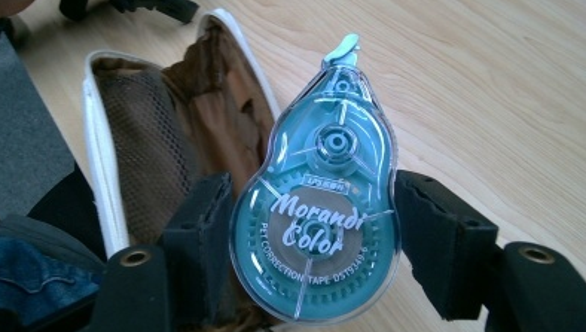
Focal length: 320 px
what depth is the dispenser @ [320, 207] at
Use millimeters. Reply in plain English.
About 84 mm.

Between the spot at [164, 37] and the pouch @ [155, 131], which is nearer the lens? Reply in plain English.
The pouch @ [155, 131], by the look of it.

Check whether the distance from the camera to the spot at [565, 72] is below 100 mm.
no

Range to the spot at [454, 191]? Use millimeters. Reply in plain English.
It's 261 mm away.

If you stretched a string from the pouch @ [155, 131] straight to the dispenser @ [320, 207], how long would it be? Use millimeters. Reply in plain English.
Looks like 171 mm.

Between the spot at [454, 191] and the spot at [385, 91], what's the distance? Use millimeters. Reply in plain English.
About 109 mm apart.

If you measured straight from the spot at [189, 6] to the spot at [164, 37] with a ruler, what would you get? Use millimeters. Reply in plain English.
Just about 44 mm.

How far into the scene is the spot at [73, 99], counting from the camera? Use millimeters. Reply in plain English.
Around 311 mm.

